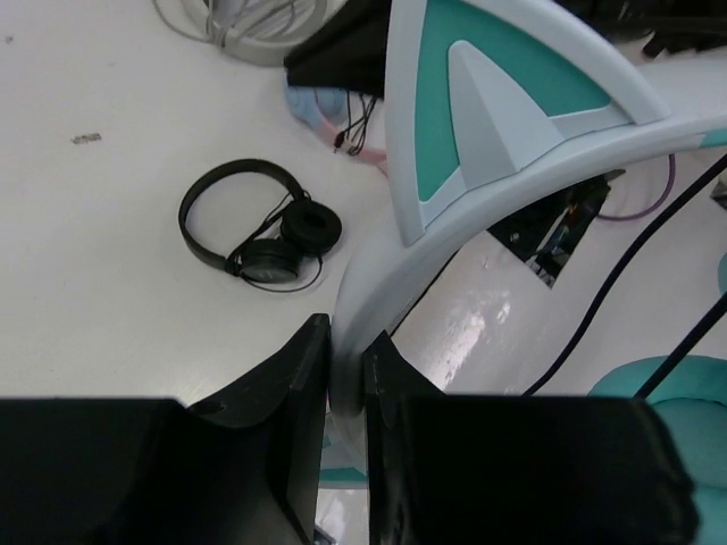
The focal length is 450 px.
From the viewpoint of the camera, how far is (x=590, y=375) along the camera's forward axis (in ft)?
1.889

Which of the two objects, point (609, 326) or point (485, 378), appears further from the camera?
point (609, 326)

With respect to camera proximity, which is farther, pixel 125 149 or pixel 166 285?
pixel 125 149

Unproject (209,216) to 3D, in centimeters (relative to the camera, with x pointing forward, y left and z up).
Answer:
(52.4, 18.1, 7.1)

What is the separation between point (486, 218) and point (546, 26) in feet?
0.112

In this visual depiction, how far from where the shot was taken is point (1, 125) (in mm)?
504

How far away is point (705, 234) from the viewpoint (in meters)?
0.704

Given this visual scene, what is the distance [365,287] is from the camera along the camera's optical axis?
0.104 m

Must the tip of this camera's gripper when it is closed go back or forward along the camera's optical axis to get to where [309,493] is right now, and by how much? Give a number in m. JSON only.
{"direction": "back", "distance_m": 0.054}

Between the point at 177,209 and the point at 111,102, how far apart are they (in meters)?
0.166

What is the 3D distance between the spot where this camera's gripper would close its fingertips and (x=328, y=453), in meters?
0.047

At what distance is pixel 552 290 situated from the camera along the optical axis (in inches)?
23.73

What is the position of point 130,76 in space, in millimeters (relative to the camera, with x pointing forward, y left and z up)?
(561, 297, 254)

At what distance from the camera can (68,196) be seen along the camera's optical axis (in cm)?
49.6

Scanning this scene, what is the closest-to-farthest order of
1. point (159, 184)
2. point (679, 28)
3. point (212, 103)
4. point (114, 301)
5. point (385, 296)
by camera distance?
point (385, 296)
point (679, 28)
point (114, 301)
point (159, 184)
point (212, 103)

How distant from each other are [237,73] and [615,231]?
58.7 centimetres

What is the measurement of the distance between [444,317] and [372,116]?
29.8cm

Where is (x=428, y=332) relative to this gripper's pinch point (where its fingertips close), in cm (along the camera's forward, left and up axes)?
(39.3, -8.5, -5.0)

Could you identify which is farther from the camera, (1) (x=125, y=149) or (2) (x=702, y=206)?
(2) (x=702, y=206)

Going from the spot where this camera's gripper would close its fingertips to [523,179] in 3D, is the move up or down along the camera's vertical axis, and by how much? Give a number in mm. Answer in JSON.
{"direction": "up", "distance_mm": 35}

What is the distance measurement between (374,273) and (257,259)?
37.6 centimetres

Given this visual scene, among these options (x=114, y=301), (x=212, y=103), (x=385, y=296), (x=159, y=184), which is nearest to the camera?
(x=385, y=296)

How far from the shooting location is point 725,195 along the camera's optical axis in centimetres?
72.5

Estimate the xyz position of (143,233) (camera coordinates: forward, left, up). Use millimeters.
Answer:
(502, 249, 49)

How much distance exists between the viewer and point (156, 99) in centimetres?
55.9

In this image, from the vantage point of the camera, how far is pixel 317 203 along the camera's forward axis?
1.712ft

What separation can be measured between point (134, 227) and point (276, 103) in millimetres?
246
